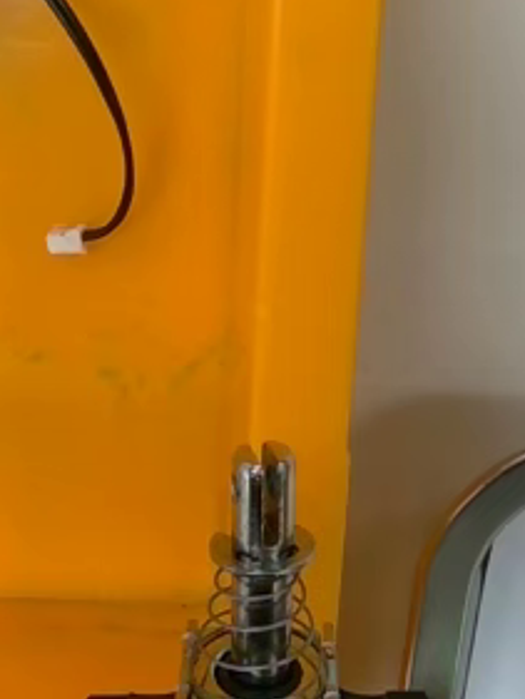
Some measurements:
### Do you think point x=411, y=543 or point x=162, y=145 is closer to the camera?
It's point x=162, y=145.

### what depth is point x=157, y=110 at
The camera is 20.4cm from point x=157, y=110.

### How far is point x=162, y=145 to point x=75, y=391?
approx 6.1cm

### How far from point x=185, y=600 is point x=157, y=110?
approx 12.0cm

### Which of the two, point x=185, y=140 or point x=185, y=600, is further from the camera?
That would be point x=185, y=600.

